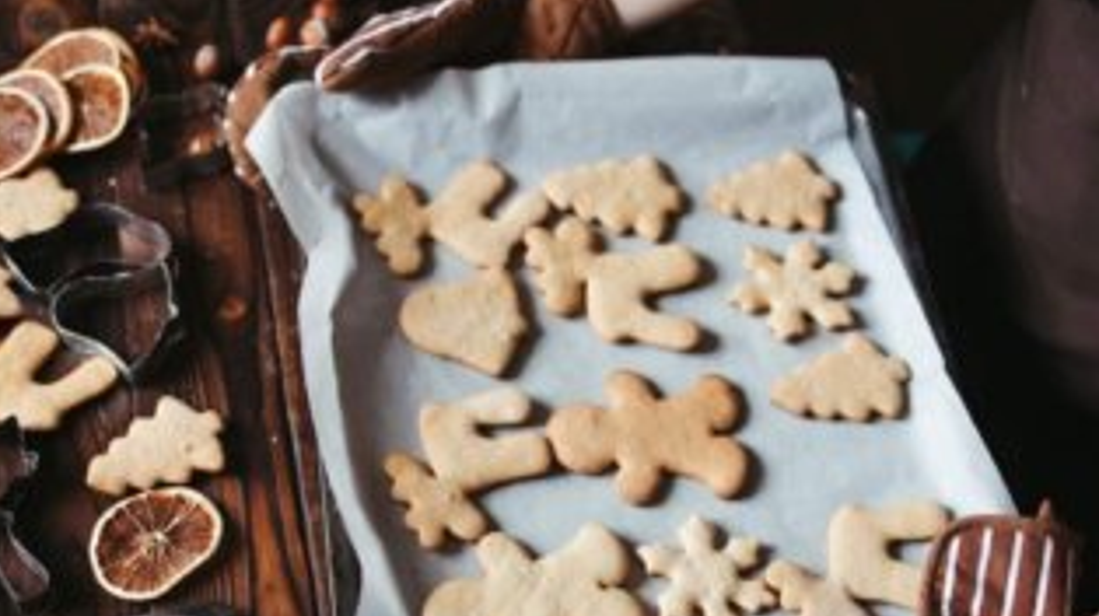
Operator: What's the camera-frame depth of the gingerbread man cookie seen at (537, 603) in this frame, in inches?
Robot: Approximately 44.1 in.
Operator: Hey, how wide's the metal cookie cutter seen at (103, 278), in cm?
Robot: Approximately 8.2 cm.
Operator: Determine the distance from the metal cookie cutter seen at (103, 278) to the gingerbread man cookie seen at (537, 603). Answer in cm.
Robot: Approximately 30.5 cm.
